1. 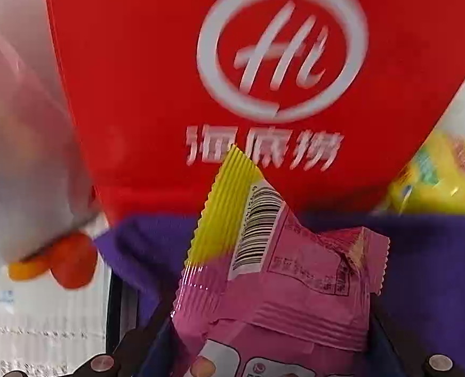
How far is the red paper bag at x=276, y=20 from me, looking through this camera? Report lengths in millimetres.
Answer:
I'd say 135 millimetres.
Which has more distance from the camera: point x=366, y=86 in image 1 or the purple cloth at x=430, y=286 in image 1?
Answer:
The purple cloth at x=430, y=286 in image 1 is the farther one.
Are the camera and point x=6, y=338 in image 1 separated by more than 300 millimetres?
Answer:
No.
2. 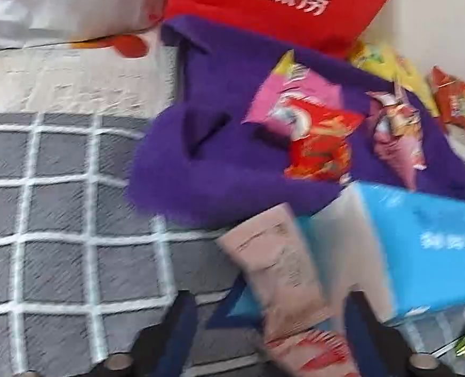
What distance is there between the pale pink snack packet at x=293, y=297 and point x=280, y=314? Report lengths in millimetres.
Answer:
Around 12 millimetres.
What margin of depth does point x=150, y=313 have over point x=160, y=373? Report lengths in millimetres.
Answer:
I'd say 85 millimetres.
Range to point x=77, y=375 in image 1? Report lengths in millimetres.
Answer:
64 millimetres or so.
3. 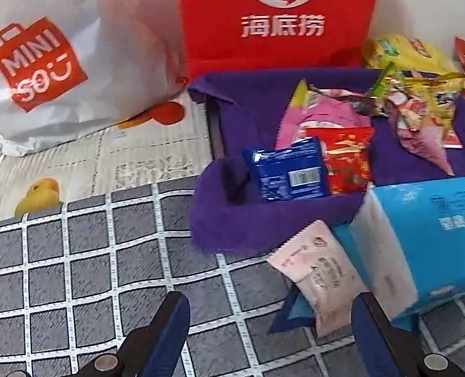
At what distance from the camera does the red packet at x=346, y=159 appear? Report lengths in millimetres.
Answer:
Its depth is about 239 millimetres.
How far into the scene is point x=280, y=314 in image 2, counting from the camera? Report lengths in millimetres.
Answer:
169 millimetres.
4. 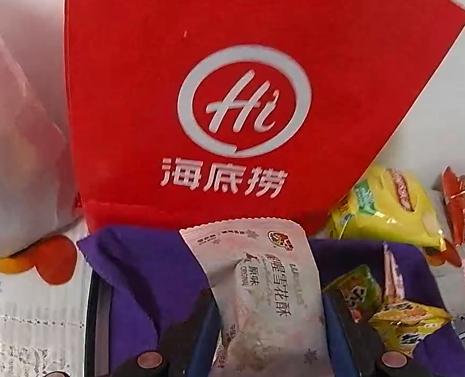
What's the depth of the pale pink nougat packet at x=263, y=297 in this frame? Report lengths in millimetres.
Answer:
About 108 millimetres.
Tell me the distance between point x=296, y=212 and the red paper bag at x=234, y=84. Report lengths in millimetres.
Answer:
I'd say 138 millimetres.
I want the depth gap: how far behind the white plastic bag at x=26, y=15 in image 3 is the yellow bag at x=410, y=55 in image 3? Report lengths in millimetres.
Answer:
Roughly 177 millimetres.
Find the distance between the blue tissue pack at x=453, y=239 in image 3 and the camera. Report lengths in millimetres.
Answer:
177 millimetres.
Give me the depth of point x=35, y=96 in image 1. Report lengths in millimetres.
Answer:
Around 187 millimetres.
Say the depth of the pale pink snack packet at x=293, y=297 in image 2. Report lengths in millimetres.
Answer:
It's roughly 173 millimetres from the lens.
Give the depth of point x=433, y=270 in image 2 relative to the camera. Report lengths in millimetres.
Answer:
Close to 165 millimetres.
